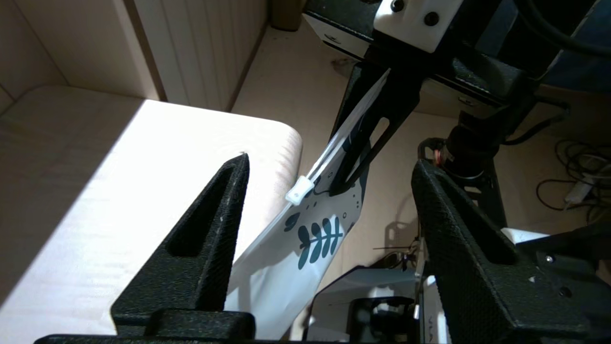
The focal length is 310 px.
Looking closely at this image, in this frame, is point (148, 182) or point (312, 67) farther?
point (312, 67)

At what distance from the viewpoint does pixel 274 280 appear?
0.505 ft

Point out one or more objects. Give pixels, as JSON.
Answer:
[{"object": "white slider clip", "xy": [298, 190]}]

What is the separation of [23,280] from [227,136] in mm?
234

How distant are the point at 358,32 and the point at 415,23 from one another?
0.088 feet

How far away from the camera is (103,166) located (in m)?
0.344

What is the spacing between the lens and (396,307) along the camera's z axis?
0.837 metres

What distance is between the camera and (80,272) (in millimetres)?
277

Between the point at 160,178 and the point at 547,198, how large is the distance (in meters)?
1.545

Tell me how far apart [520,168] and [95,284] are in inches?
63.76

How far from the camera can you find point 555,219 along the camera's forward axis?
1262 millimetres

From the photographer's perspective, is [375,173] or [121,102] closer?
[121,102]

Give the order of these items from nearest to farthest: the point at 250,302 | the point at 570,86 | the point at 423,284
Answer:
the point at 250,302
the point at 423,284
the point at 570,86

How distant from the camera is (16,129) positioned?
14.38 inches

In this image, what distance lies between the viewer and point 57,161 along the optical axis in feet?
1.129

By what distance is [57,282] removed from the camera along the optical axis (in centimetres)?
27.0

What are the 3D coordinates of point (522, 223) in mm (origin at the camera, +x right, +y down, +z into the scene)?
(866, 195, 1231)

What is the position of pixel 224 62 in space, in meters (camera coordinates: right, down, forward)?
(-0.325, -0.451, 1.253)
